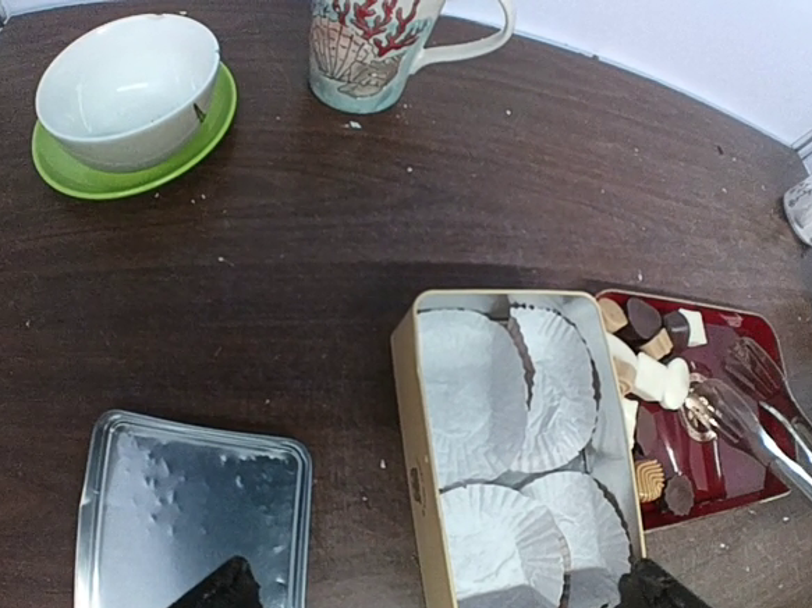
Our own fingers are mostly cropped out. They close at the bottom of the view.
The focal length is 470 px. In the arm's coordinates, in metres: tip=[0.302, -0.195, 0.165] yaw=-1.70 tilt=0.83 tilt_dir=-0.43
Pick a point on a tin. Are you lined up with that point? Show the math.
Tin: at (412, 487)
Spot straight below the gripper: (350, 545)
Offset right in the image ~ 0.031 m
Offset up in the image ~ 0.032 m
Image right, in the arm's axes = (cos(yaw), sin(yaw)) = (cos(-1.70), sin(-1.70)) = (-0.129, -0.992)
Image up, in the arm's axes = (-sin(yaw), cos(yaw)) = (0.992, -0.129)
Move = offset right * image right + offset up * image up = 0.031 * (-0.129, -0.992) + 0.032 * (0.992, -0.129) = (0.028, -0.035) m
New position = tip + move = (0.302, -0.195) + (0.028, -0.035) = (0.330, -0.230) m
Distance to move = sqrt(0.028**2 + (-0.035)**2) = 0.045 m
Lined up (within 0.02 m)? 0.045 >= 0.02, so no
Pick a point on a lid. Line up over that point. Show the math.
Lid: at (187, 515)
Spot straight below the gripper: (350, 545)
Offset right in the image ~ -0.088 m
Offset up in the image ~ 0.009 m
Image right, in the arm's axes = (cos(yaw), sin(yaw)) = (cos(-1.70), sin(-1.70)) = (-0.129, -0.992)
Image up, in the arm's axes = (-sin(yaw), cos(yaw)) = (0.992, -0.129)
Move = offset right * image right + offset up * image up = -0.088 * (-0.129, -0.992) + 0.009 * (0.992, -0.129) = (0.020, 0.086) m
New position = tip + move = (0.302, -0.195) + (0.020, 0.086) = (0.322, -0.109) m
Distance to move = sqrt(0.020**2 + 0.086**2) = 0.088 m
Lined up before moving (within 0.02 m)? 0.088 >= 0.02, so no
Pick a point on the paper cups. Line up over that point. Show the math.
Paper cups: at (472, 397)
Spot straight below the gripper: (350, 545)
Offset right in the image ~ 0.068 m
Offset up in the image ~ 0.087 m
Image right, in the arm's axes = (cos(yaw), sin(yaw)) = (cos(-1.70), sin(-1.70)) = (-0.129, -0.992)
Image up, in the arm's axes = (-sin(yaw), cos(yaw)) = (0.992, -0.129)
Move = offset right * image right + offset up * image up = 0.068 * (-0.129, -0.992) + 0.087 * (0.992, -0.129) = (0.078, -0.079) m
New position = tip + move = (0.302, -0.195) + (0.078, -0.079) = (0.380, -0.274) m
Distance to move = sqrt(0.078**2 + (-0.079)**2) = 0.111 m
Lined up before moving (within 0.02 m)? 0.111 >= 0.02, so no
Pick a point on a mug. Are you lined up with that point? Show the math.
Mug: at (375, 42)
Spot straight below the gripper: (350, 545)
Offset right in the image ~ -0.021 m (measured in the arm's xy plane; from this camera angle, the point appears right of the landing spot)
Offset up in the image ~ 0.283 m
Image right, in the arm's axes = (cos(yaw), sin(yaw)) = (cos(-1.70), sin(-1.70)) = (-0.129, -0.992)
Image up, in the arm's axes = (-sin(yaw), cos(yaw)) = (0.992, -0.129)
Move = offset right * image right + offset up * image up = -0.021 * (-0.129, -0.992) + 0.283 * (0.992, -0.129) = (0.283, -0.016) m
New position = tip + move = (0.302, -0.195) + (0.283, -0.016) = (0.585, -0.211) m
Distance to move = sqrt(0.283**2 + (-0.016)**2) = 0.283 m
Lined up (within 0.02 m)? 0.283 >= 0.02, so no
